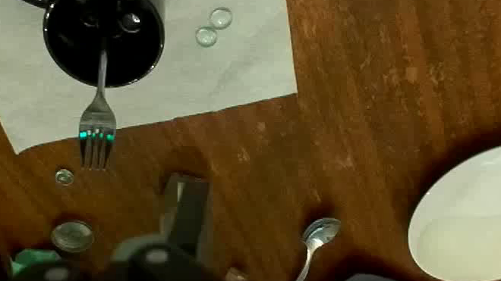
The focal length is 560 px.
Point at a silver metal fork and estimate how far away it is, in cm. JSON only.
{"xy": [98, 121], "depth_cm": 39.1}
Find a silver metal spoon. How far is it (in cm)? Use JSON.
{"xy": [320, 234], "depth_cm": 63.4}
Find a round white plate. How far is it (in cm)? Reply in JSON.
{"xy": [458, 231], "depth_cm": 67.5}
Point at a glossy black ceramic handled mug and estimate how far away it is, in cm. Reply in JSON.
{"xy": [109, 2], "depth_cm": 42.8}
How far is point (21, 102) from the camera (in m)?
0.509
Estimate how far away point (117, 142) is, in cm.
54.9
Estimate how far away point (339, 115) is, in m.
0.566
